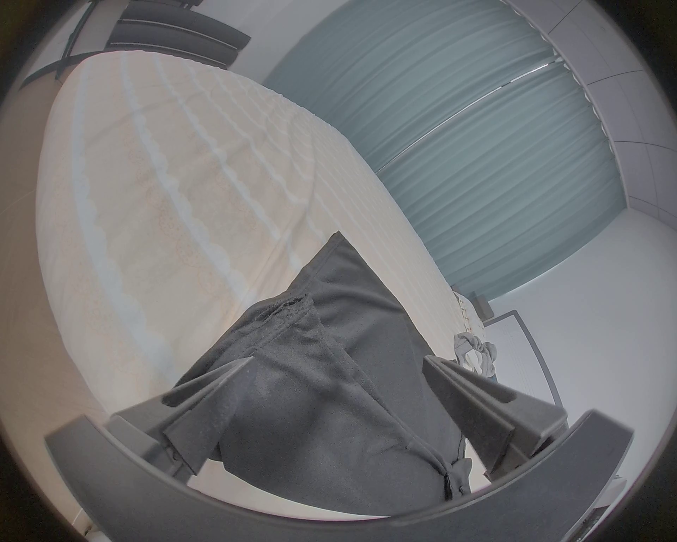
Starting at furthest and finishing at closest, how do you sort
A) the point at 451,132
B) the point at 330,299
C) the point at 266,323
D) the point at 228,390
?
1. the point at 451,132
2. the point at 330,299
3. the point at 266,323
4. the point at 228,390

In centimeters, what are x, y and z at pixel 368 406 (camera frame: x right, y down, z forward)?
(3.0, 13.1, 15.0)

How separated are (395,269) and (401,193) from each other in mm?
1311

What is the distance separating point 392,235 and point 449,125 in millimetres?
1371

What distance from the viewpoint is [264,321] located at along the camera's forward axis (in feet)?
0.440

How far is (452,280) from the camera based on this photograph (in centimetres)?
167.4

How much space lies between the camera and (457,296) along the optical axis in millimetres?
1383

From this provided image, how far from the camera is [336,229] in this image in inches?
12.20

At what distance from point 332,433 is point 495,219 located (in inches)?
74.63

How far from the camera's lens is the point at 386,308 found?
11.51 inches

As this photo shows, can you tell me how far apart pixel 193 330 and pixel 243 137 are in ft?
0.935

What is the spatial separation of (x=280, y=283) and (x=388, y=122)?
172.4 cm

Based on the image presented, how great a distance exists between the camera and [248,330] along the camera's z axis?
0.122 meters

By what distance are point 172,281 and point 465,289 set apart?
214.3 centimetres

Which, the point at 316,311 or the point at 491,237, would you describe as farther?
the point at 491,237

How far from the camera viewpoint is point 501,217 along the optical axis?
4.045ft

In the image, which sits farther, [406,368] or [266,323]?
[406,368]

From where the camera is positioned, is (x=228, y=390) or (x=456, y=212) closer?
(x=228, y=390)

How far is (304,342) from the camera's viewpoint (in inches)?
5.82

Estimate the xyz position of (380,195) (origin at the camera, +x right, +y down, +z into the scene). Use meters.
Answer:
(0.203, -0.359, 0.821)

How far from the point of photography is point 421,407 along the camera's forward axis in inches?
8.96

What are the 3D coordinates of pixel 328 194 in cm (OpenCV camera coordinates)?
(-1.8, -15.5, 35.7)

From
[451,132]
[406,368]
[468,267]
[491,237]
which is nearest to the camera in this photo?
[406,368]
